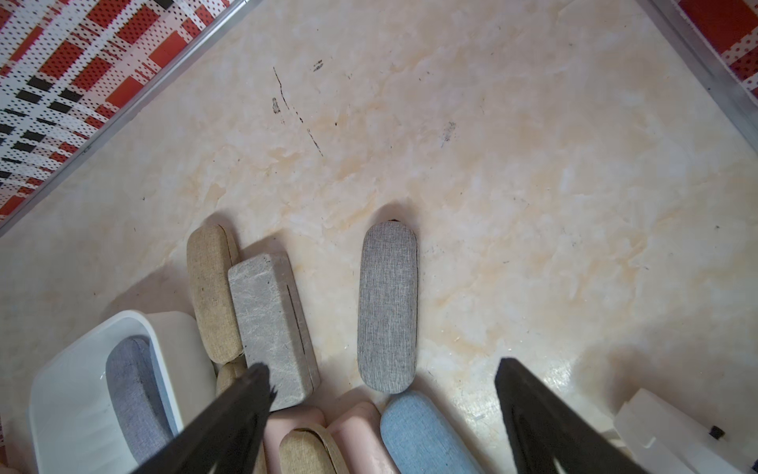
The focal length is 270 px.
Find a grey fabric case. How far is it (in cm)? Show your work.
Pixel: (388, 303)
Opposite edges: (359, 306), (417, 307)
Size in the image = √((417 − 359)² + (307 − 306)²) = 58 px
Real size ≈ 6.0 cm
Depth = focal length × real size / size in the image = 270 × 6.0 / 58 = 27.9 cm
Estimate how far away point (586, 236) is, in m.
0.254
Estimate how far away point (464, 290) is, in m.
0.282
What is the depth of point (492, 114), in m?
0.286
